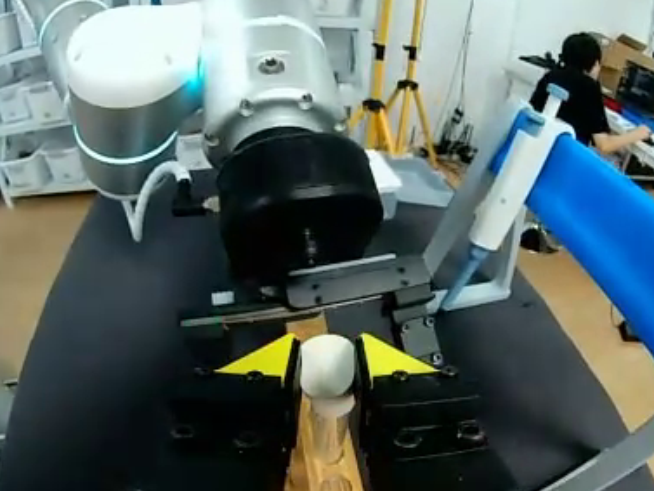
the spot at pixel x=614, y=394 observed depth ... 104.9 cm
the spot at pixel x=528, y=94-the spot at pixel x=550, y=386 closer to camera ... the spot at pixel x=550, y=386
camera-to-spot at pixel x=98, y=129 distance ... 22.4 cm
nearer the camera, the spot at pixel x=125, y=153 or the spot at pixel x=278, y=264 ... the spot at pixel x=278, y=264
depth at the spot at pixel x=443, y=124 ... 254.7 cm
